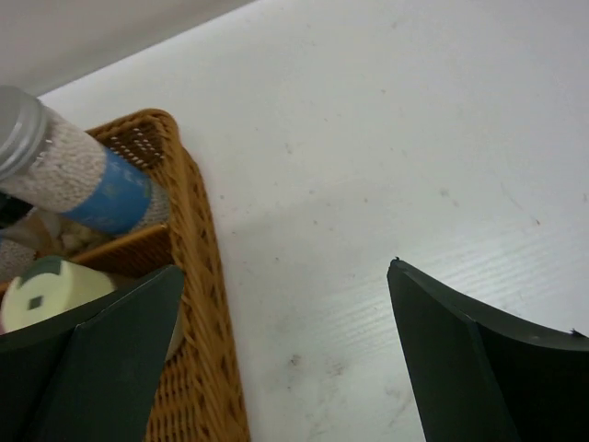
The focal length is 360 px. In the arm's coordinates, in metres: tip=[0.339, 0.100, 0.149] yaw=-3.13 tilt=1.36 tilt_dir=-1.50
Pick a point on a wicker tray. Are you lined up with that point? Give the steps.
Wicker tray: at (199, 405)
Going straight down, the gripper lands at: (341, 331)
Error right in the image ≈ -0.074 m
Error up in the image ≈ -0.047 m
Image right, in the arm's axes = (cos(yaw), sin(yaw)) = (cos(-3.13), sin(-3.13)) = (-1.000, -0.012)
Image up, in the arm's axes = (-sin(yaw), cos(yaw)) = (0.012, -1.000)
Move = error right × image right + error up × image up = -0.074 × (-1.000, -0.012) + (-0.047) × (0.012, -1.000) = (0.073, 0.048) m
Goal = tip + move = (0.339, 0.100) + (0.073, 0.048) = (0.412, 0.148) m
Distance to move = √(0.073² + 0.048²) = 0.087 m
Lined up (within 0.02 m)? 0.087 ≥ 0.02, so no
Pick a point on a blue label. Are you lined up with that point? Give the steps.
Blue label: at (120, 200)
Going straight down, the gripper lands at: (341, 331)
Error right in the image ≈ -0.141 m
Error up in the image ≈ 0.087 m
Image right, in the arm's axes = (cos(yaw), sin(yaw)) = (cos(-3.13), sin(-3.13)) = (-1.000, -0.012)
Image up, in the arm's axes = (-sin(yaw), cos(yaw)) = (0.012, -1.000)
Move = error right × image right + error up × image up = -0.141 × (-1.000, -0.012) + 0.087 × (0.012, -1.000) = (0.142, -0.085) m
Goal = tip + move = (0.339, 0.100) + (0.142, -0.085) = (0.481, 0.015) m
Distance to move = √(0.142² + (-0.085)²) = 0.165 m
Lined up (within 0.02 m)? 0.165 ≥ 0.02, so no
